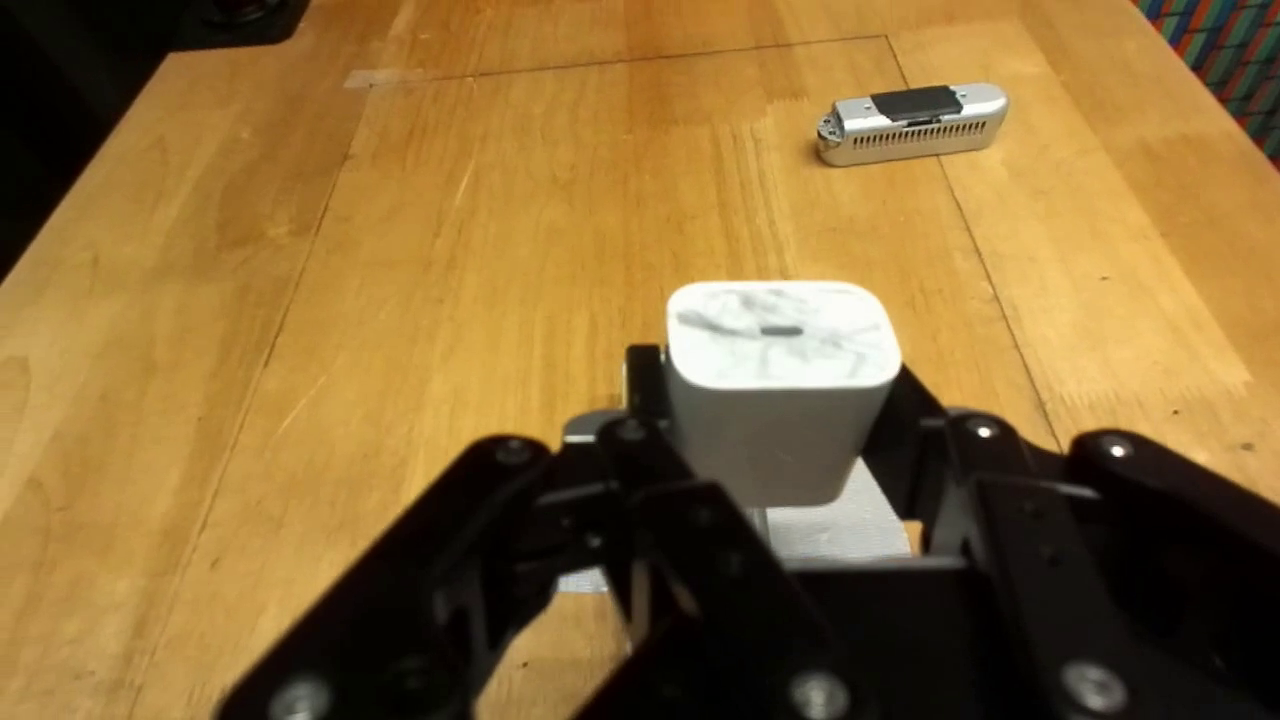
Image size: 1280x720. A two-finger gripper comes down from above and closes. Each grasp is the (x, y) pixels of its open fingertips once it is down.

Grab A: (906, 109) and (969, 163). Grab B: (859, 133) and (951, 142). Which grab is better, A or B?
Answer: A

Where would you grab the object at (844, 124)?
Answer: [[826, 108], [875, 185]]

